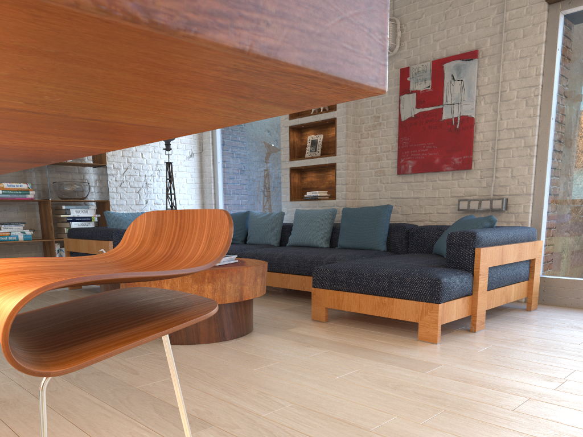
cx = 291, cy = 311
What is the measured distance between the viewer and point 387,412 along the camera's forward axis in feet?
6.26

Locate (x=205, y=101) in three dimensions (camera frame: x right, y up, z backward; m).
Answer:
(-0.07, 0.17, -0.39)

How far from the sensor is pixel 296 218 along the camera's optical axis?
5072 mm

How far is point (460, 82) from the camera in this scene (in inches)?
166

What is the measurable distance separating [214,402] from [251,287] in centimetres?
111

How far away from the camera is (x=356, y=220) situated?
14.8 ft

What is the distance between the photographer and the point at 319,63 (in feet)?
1.06

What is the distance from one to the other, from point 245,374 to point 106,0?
87.0 inches

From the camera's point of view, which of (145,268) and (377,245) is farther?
(377,245)

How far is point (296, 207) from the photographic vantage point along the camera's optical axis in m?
5.59

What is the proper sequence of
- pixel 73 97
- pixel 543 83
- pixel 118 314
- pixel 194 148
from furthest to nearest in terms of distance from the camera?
pixel 194 148 → pixel 543 83 → pixel 118 314 → pixel 73 97

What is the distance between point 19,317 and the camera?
0.87 metres

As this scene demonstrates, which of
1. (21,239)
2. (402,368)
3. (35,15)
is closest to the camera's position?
(35,15)

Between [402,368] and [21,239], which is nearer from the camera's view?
[402,368]

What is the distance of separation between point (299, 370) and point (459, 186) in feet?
9.19

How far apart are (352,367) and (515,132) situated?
274 cm

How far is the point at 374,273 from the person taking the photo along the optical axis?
3.15 m

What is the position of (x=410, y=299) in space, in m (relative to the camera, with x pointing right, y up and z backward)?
(0.71, 0.07, -2.97)

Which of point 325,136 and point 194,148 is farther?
point 194,148

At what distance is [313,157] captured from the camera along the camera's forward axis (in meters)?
5.31

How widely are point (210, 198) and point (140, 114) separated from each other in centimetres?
677

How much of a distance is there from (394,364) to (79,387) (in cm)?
150

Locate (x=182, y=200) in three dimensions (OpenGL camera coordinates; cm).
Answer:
(-151, 154, -688)
